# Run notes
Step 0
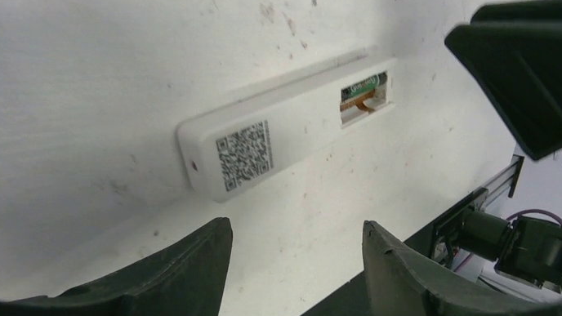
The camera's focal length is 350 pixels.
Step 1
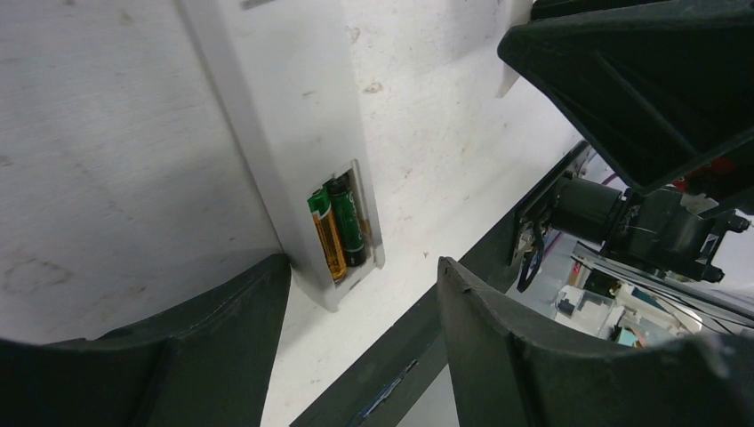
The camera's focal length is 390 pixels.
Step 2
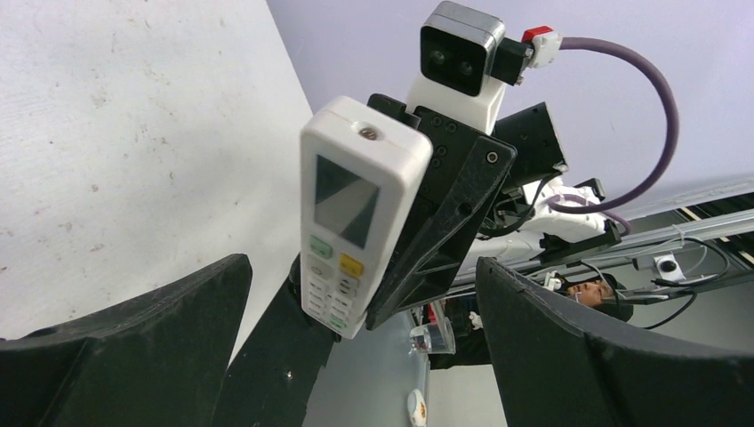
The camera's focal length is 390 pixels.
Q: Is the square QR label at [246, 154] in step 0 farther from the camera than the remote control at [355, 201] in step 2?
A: yes
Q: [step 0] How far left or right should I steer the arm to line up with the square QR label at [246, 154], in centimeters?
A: 2.3 cm to the left
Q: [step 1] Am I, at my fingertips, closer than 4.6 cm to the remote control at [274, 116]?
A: no
